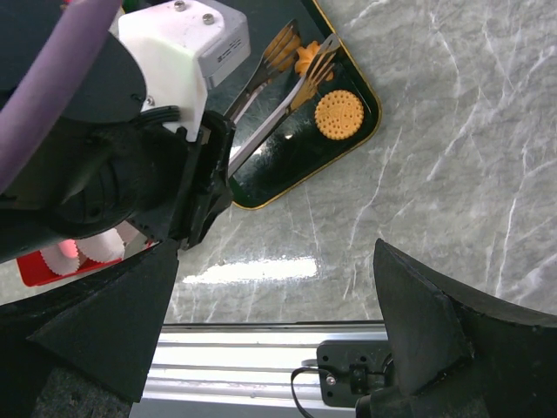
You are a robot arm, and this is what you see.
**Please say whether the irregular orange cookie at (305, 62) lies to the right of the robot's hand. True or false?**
true

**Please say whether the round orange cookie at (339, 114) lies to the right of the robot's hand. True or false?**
true

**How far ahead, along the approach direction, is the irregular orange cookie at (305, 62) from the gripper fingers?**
approximately 25cm

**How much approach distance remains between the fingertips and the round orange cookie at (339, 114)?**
approximately 21cm

